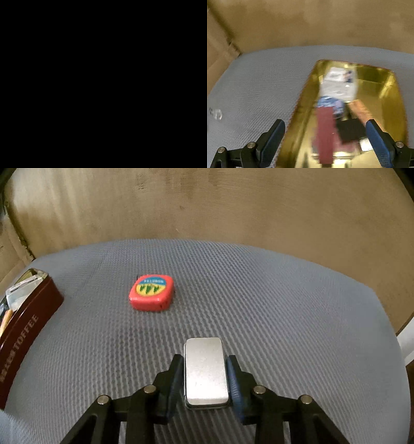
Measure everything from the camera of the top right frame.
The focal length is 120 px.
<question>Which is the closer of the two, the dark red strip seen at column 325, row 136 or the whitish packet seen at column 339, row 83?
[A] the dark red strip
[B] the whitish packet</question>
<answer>A</answer>
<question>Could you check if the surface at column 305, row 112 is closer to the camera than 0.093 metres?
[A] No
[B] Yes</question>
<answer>A</answer>
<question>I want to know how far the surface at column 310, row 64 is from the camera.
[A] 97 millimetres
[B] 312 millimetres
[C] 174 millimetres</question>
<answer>B</answer>
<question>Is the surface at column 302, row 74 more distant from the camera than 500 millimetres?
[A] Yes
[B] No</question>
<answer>B</answer>
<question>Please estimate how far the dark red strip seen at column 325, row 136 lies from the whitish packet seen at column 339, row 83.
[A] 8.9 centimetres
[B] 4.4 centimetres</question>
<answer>A</answer>
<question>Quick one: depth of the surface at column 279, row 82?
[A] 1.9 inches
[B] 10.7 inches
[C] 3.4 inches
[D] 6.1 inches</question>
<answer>B</answer>
